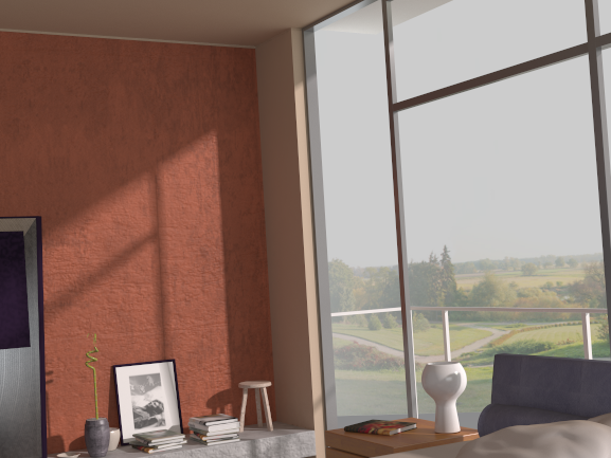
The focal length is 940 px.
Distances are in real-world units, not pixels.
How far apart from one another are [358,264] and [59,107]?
17521mm

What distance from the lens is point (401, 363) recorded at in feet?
76.7

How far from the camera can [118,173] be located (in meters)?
6.66

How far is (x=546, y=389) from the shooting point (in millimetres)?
4163

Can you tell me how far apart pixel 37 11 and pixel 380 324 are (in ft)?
60.0

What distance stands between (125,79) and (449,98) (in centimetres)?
1748

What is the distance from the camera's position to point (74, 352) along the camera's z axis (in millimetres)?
6421

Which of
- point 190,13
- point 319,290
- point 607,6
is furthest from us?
point 607,6

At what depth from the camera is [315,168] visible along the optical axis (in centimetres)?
676

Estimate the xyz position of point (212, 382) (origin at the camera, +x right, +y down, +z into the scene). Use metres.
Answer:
(-0.69, 1.13, 6.91)

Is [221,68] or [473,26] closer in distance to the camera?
[221,68]

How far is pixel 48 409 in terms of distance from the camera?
20.7 ft

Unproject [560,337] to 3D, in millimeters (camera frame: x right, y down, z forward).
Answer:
(6145, 2626, 22741)

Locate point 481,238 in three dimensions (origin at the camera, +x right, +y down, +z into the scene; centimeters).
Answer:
(432, 23, 2315)

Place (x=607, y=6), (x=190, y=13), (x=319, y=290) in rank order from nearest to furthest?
(x=190, y=13)
(x=319, y=290)
(x=607, y=6)

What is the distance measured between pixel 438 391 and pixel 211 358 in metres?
2.68

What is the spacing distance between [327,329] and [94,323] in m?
1.64

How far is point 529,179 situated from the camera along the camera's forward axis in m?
23.0

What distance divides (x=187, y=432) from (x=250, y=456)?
629 millimetres

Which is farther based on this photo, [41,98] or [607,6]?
[607,6]

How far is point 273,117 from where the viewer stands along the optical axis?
704cm

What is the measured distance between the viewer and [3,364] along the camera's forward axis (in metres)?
5.75

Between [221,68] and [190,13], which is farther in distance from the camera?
[221,68]
